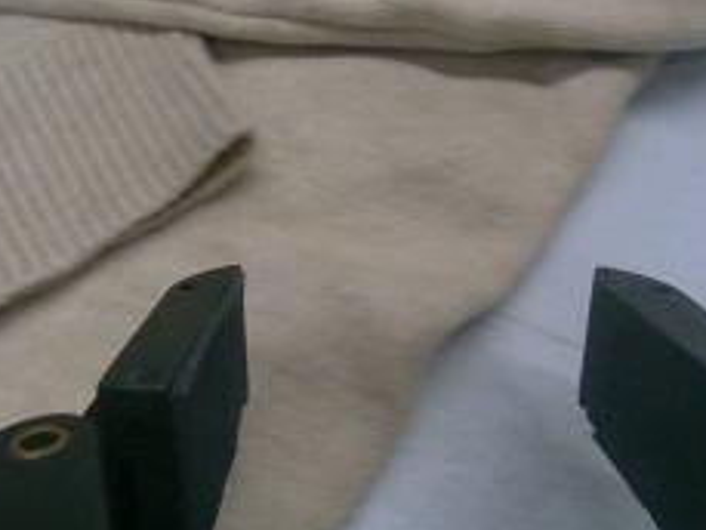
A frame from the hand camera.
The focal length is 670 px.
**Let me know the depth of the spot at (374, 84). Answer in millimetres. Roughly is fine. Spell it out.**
one hundred fifty-four millimetres

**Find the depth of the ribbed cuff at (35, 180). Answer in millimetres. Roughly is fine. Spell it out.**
one hundred forty-six millimetres

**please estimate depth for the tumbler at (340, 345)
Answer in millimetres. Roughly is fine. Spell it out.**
not in the image

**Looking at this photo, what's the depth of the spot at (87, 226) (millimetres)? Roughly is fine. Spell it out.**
one hundred forty millimetres

